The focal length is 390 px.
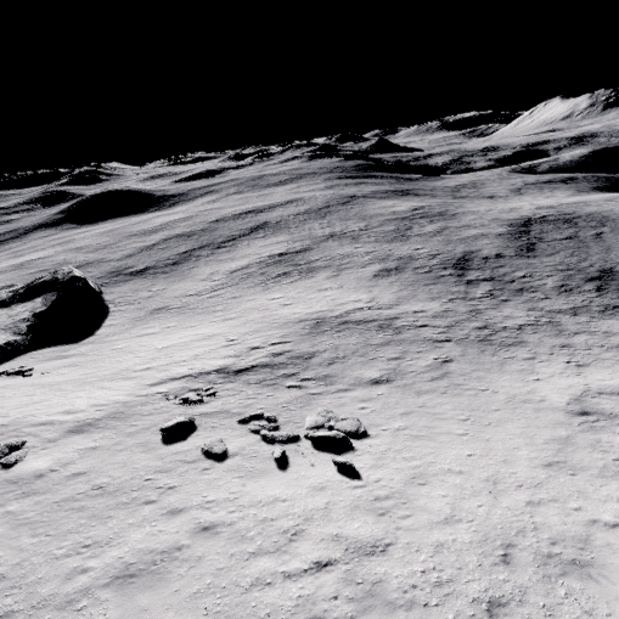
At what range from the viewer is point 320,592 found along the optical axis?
7575mm

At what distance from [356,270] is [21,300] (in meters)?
36.2

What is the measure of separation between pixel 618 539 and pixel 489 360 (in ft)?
39.8

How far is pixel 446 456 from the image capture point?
12449 mm

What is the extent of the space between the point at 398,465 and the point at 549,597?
493 centimetres

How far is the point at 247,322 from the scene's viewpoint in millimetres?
29583

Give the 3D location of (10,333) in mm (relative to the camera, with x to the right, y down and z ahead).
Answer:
(-24980, 2001, 31877)

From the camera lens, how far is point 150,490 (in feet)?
35.8

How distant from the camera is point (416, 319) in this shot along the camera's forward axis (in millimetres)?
27079

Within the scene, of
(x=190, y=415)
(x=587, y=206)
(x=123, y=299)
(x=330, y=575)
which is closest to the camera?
(x=330, y=575)

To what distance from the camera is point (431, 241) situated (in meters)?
48.3

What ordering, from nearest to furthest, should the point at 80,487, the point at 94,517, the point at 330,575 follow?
the point at 330,575 → the point at 94,517 → the point at 80,487

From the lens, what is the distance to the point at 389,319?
89.1 feet

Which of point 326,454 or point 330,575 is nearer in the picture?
point 330,575

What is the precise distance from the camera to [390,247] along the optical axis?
48270 millimetres

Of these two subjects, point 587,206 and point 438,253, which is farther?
point 587,206

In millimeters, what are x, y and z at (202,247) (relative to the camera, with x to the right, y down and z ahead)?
(-18459, -10727, 66483)

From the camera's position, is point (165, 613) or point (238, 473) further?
point (238, 473)

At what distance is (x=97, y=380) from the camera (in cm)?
2106

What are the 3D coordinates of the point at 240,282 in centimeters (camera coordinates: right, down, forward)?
(-819, -319, 4556)

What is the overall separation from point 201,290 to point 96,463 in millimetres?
34977

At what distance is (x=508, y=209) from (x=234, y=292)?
44041mm

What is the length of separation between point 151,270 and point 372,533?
57247 millimetres
